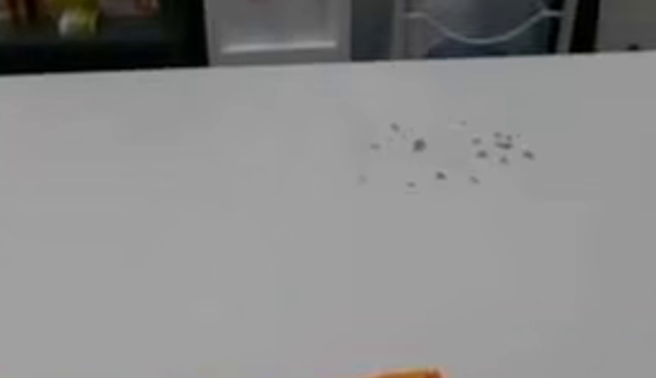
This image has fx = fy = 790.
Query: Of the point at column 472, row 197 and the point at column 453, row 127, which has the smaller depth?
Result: point at column 472, row 197
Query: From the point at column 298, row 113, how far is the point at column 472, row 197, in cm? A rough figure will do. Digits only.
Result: 16
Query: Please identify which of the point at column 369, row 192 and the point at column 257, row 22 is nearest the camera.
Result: point at column 369, row 192
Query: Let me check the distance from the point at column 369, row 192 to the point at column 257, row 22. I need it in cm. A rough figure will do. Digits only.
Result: 123
